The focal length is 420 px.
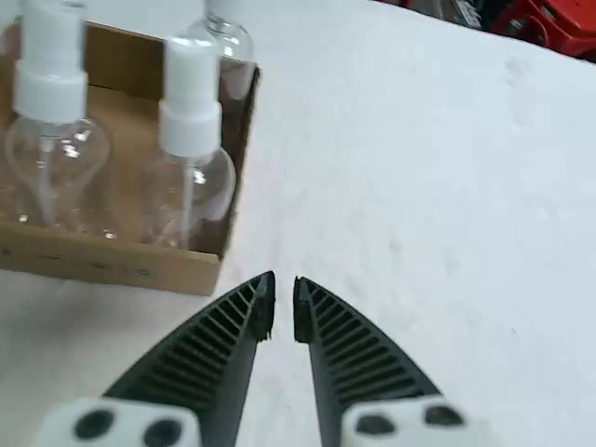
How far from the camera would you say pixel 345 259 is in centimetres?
30.1

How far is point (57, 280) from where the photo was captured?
253mm

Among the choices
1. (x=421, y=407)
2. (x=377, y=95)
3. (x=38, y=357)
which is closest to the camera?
(x=421, y=407)

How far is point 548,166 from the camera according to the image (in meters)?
0.42

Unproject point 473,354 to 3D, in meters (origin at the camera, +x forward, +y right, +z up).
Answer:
(0.285, 0.113, -0.088)

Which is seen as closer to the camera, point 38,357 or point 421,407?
point 421,407

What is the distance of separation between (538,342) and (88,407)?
0.31 metres

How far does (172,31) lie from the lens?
0.38 m

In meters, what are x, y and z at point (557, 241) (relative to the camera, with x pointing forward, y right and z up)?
(0.364, 0.216, -0.015)

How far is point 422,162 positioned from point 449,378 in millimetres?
186

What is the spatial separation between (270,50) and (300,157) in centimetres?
13.3

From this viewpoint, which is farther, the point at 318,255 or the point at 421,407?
the point at 318,255

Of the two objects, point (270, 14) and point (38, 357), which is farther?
point (270, 14)

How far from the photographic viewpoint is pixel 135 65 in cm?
30.2

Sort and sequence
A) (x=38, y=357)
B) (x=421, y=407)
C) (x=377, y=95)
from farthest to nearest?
(x=377, y=95)
(x=38, y=357)
(x=421, y=407)

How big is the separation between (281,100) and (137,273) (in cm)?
20.3

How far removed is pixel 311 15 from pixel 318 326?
42.6 centimetres

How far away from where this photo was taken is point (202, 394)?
0.09 meters

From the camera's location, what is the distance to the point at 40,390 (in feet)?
0.73

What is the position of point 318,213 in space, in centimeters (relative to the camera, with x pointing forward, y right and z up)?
(31.6, 0.9, 0.8)

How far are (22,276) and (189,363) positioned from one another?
8.33 inches

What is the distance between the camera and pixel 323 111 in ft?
1.24

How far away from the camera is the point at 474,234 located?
34.3cm
